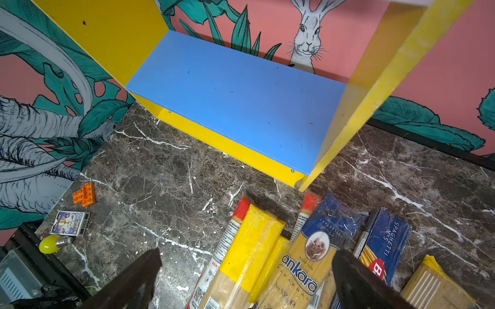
Operator: Relative position in the image: is the dark blue Barilla box at (383, 241) right or left of the Ankara bag at (308, 262)?
Robot: right
Operator: Quick check: if the gripper pushes 0.078 m straight ahead, do the fingertips go beyond the Ankara bag at (308, 262)? Answer yes or no.
Robot: no
